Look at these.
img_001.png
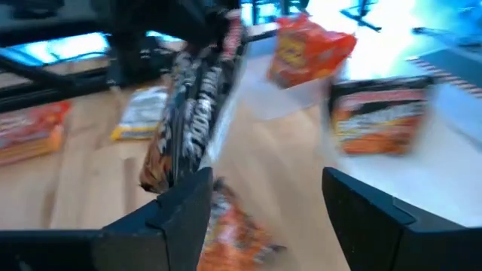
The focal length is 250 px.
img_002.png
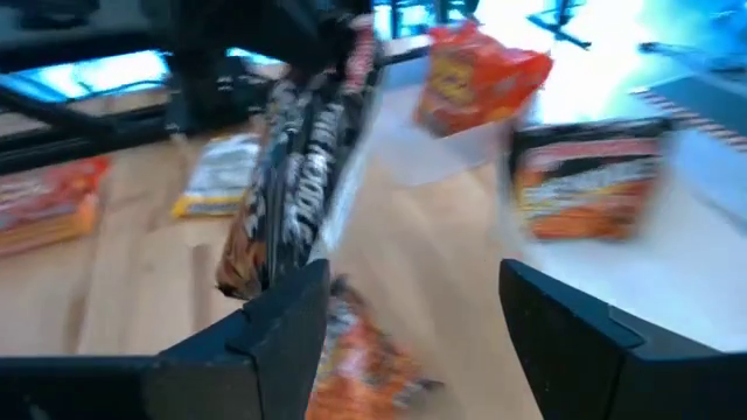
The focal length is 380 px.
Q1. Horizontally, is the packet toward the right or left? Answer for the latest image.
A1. right

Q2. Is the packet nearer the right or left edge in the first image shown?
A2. right

